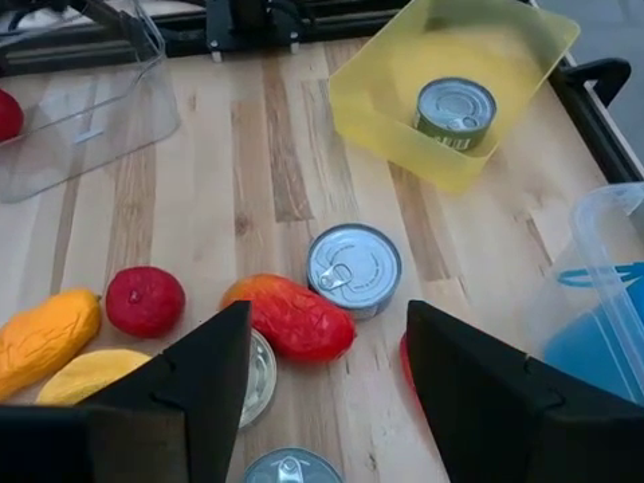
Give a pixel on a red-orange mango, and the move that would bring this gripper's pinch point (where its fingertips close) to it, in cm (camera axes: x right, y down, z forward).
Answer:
(294, 319), offset (-2.5, 4.4, 24.3)

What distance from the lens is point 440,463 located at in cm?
34.9

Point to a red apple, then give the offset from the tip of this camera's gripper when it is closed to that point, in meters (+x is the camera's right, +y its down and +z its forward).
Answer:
[144, 298], offset (-0.152, 0.029, 0.247)

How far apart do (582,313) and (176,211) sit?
1.255 ft

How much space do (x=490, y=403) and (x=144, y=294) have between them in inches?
13.33

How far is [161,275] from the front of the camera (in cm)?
37.5

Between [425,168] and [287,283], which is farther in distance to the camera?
[425,168]

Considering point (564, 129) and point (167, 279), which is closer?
point (167, 279)

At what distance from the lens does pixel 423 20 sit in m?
0.596

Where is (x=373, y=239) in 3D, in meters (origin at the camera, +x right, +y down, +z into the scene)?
(0.048, -0.002, 0.417)

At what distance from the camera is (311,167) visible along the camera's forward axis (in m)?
0.499

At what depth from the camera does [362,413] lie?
366 mm

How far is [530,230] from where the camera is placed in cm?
46.1

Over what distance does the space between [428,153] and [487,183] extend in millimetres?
86

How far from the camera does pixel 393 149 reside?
1.587 feet

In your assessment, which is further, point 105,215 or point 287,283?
point 105,215

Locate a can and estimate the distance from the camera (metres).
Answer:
(354, 269), 0.402 metres

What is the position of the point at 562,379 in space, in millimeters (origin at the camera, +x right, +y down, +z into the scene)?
(37, 21, 69)

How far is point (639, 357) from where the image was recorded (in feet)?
0.810

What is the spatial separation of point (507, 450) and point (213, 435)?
4.6 cm
